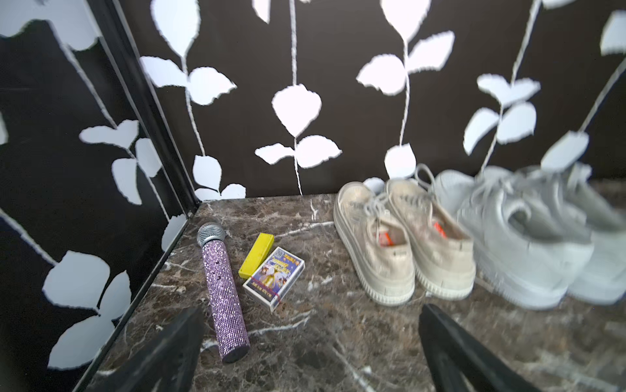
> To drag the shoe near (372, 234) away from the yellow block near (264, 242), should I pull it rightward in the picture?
yes
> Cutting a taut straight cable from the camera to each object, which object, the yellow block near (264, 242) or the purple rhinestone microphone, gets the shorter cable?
the purple rhinestone microphone
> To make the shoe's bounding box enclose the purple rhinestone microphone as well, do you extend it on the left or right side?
left
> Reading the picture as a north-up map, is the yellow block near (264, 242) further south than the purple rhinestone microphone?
no
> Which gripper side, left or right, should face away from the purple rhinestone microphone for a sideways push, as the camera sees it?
right
